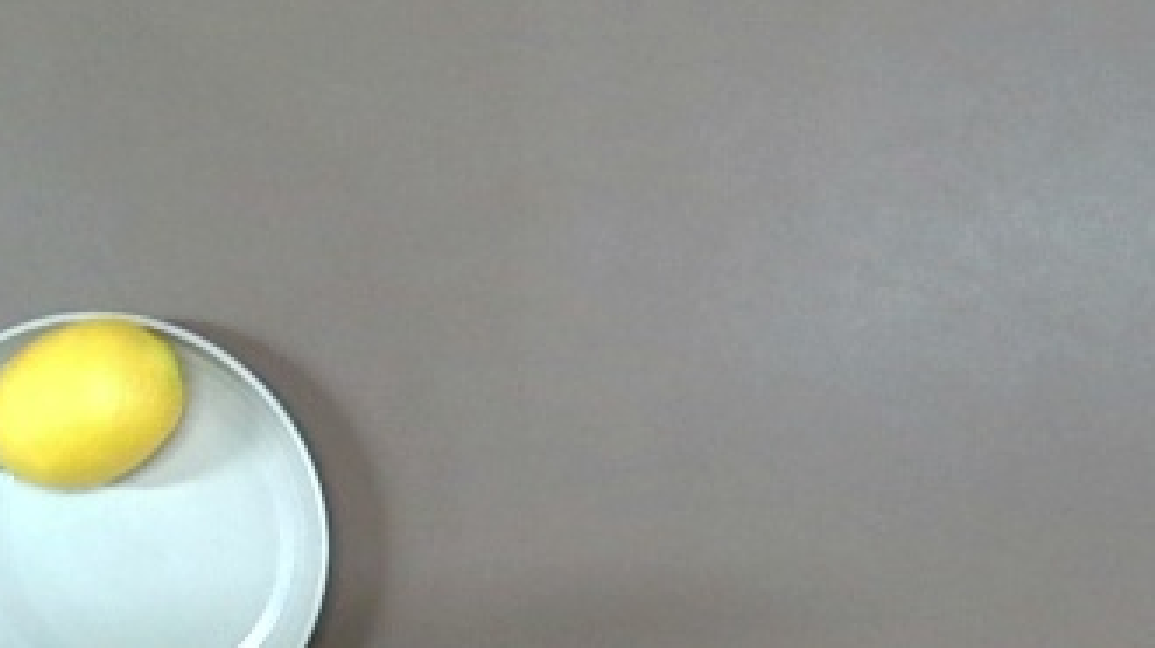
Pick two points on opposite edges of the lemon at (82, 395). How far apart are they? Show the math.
Physical size ≈ 6.5 cm
Edge pixels: (65, 328), (104, 481)
Size in pixels = √((104 − 65)² + (481 − 328)²) = 158 px
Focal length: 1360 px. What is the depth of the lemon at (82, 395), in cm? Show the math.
Distance = focal length × physical size / size in pixels = 1360 × 6.5 / 158 = 55.9 cm
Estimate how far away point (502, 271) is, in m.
0.60
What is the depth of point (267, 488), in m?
0.60
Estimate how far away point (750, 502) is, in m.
0.61
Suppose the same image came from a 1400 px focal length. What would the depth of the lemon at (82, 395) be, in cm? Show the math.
Distance = focal length × physical size / size in pixels = 1400 × 6.5 / 158 = 57.6 cm
